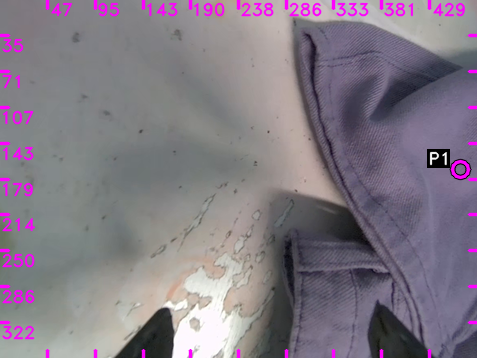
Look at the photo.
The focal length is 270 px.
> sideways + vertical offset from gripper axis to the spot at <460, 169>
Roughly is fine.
right 120 millimeters, up 4 millimeters
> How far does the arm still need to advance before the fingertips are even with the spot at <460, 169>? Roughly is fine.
86 millimeters
